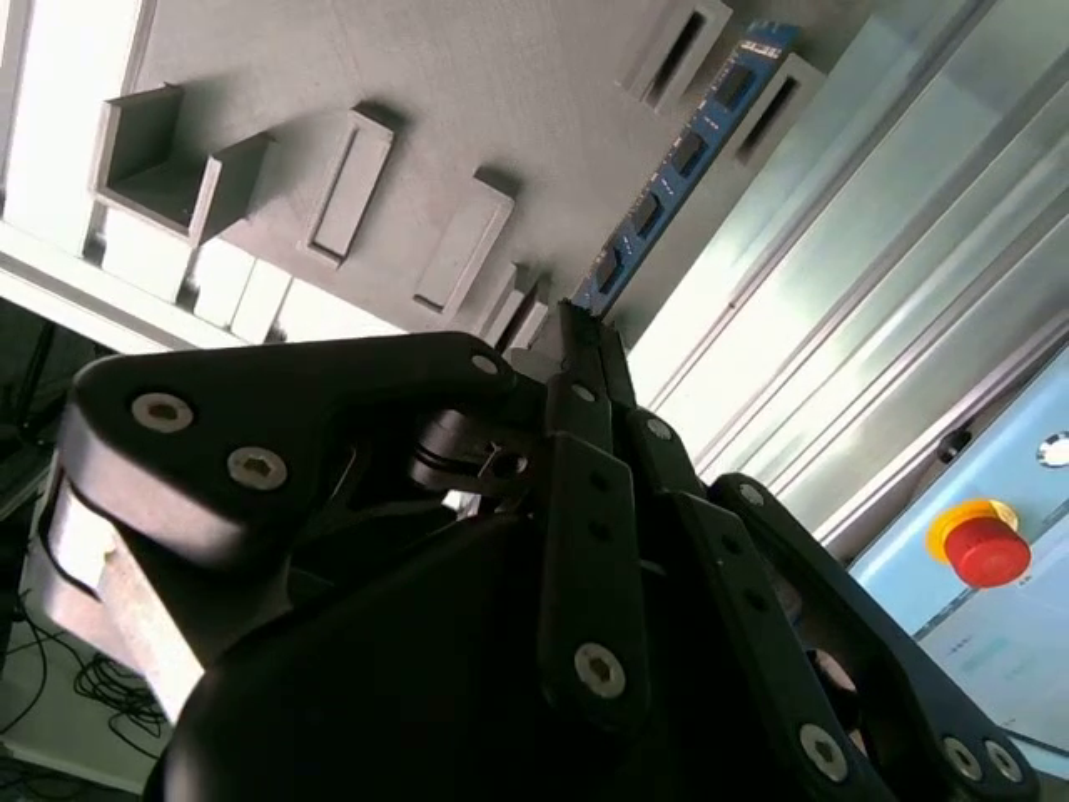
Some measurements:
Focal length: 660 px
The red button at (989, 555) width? 0.03 m
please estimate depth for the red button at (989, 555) 0.27 m
